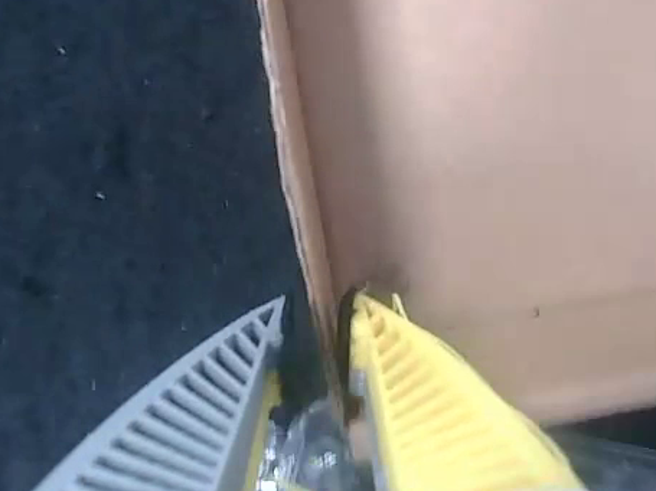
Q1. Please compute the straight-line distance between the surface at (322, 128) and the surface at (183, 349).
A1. The surface at (322, 128) and the surface at (183, 349) are 0.065 m apart.

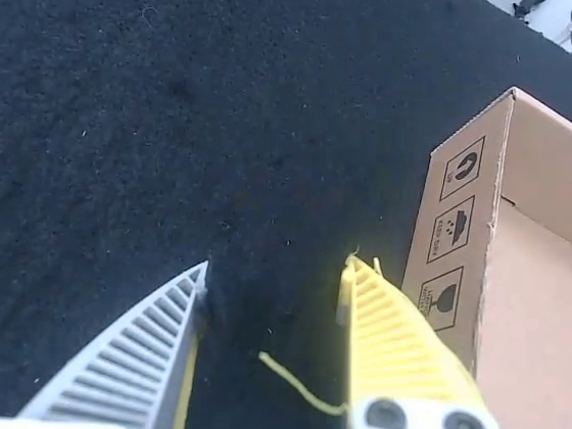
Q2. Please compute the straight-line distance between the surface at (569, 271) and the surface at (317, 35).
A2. The surface at (569, 271) and the surface at (317, 35) are 0.173 m apart.

